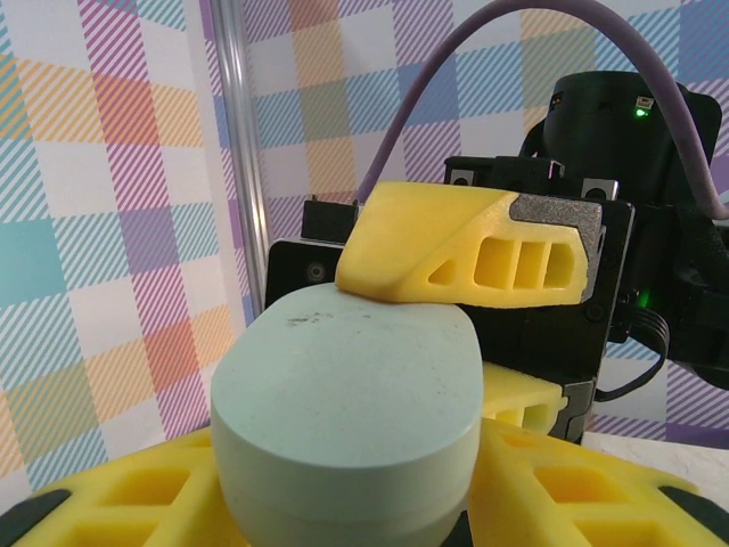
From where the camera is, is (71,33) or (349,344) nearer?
(349,344)

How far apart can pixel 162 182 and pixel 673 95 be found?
2.138 feet

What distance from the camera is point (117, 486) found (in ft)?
0.208

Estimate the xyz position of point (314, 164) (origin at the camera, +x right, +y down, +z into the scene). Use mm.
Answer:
(-74, -188, 765)

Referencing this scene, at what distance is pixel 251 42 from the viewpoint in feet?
2.508

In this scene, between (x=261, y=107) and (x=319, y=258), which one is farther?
(x=261, y=107)

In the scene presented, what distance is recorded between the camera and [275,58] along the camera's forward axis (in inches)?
29.61

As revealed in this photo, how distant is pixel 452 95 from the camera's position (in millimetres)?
645

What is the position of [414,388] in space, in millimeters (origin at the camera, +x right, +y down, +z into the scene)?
(8, 15, 61)

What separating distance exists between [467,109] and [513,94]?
0.211 feet

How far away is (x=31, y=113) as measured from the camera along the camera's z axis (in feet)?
1.642

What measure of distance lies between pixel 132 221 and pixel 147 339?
0.167 metres

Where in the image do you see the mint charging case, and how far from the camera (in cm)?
(342, 377), 6.2 cm

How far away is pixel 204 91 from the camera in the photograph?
0.738 meters

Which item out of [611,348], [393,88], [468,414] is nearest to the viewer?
[468,414]

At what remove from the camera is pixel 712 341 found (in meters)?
0.191

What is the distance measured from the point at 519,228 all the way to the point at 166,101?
705 millimetres

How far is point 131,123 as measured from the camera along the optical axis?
615 millimetres
